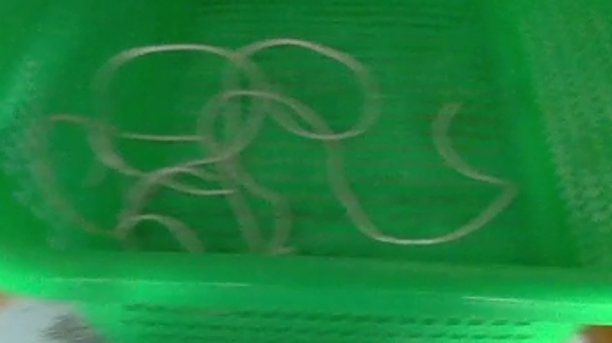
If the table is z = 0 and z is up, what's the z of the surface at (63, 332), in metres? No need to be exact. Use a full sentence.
Measured up from the table, the surface at (63, 332) is at 0.00 metres.

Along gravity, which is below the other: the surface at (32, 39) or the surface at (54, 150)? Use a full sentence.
Of the surface at (32, 39) and the surface at (54, 150), the surface at (54, 150) is lower.

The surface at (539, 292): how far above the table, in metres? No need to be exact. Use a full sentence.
Relative to the table, the height of the surface at (539, 292) is 0.10 metres.

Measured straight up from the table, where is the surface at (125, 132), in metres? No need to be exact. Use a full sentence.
Measured up from the table, the surface at (125, 132) is at 0.02 metres.

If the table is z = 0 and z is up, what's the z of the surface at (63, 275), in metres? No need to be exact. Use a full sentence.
Relative to the table, the height of the surface at (63, 275) is 0.10 metres.

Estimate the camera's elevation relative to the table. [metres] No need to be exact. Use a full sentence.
The lens's height over the table is 0.24 metres.

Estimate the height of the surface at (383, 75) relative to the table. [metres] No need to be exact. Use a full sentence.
The surface at (383, 75) is 0.00 metres above the table.

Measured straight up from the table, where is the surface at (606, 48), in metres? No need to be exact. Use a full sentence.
The surface at (606, 48) is 0.07 metres above the table.

